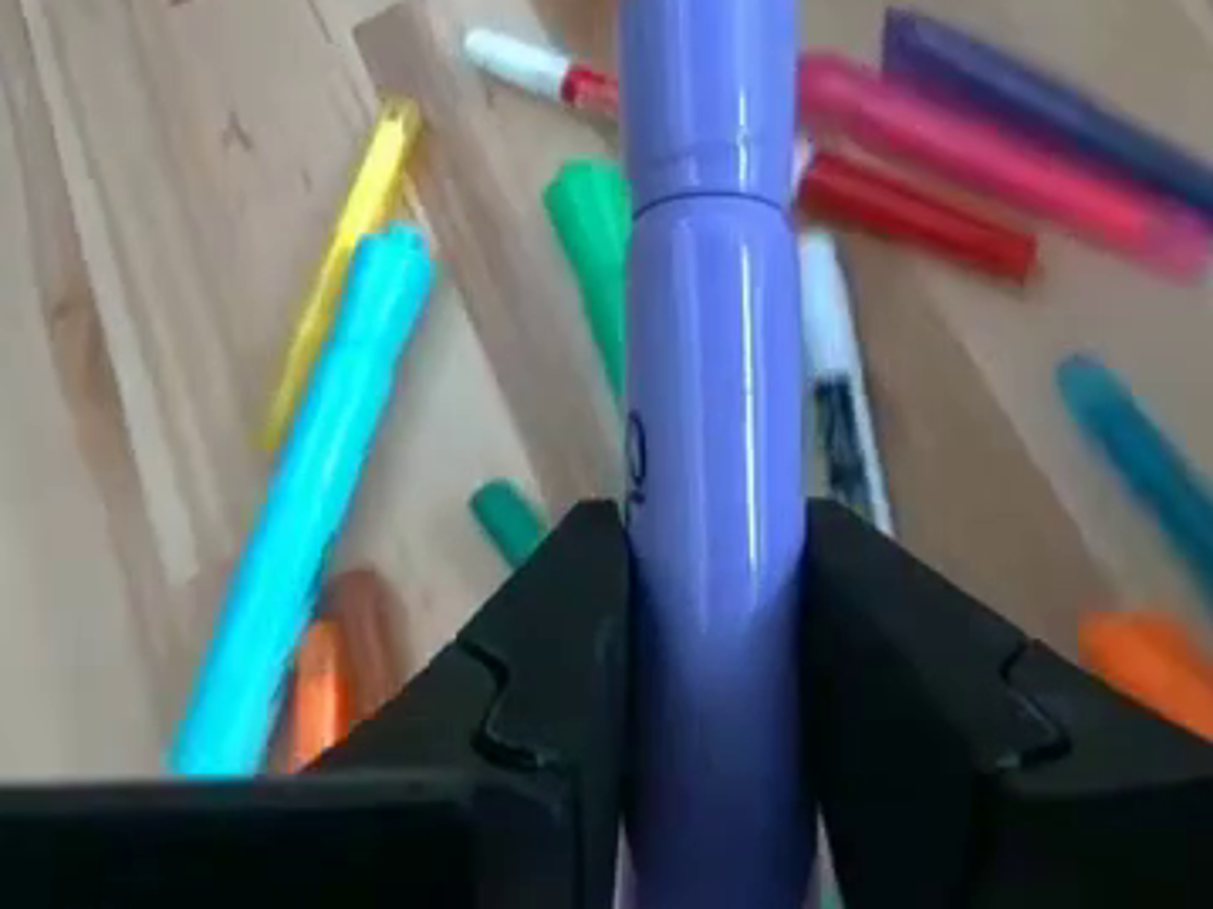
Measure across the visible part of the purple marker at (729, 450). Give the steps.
Physical size ≈ 1.5 cm
Edge pixels: (629, 452), (801, 450)
Size in pixels = sqrt((801 - 629)^2 + (452 - 450)^2) = 172 px
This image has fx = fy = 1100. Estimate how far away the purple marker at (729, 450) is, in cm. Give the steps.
Distance = focal length * physical size / size in pixels = 1100 * 1.5 / 172 = 9.6 cm
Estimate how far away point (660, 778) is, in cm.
8.9
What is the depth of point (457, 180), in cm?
25.5
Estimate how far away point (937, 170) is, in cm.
21.9
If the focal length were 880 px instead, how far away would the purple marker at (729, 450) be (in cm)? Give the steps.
Distance = focal length * physical size / size in pixels = 880 * 1.5 / 172 = 7.7 cm
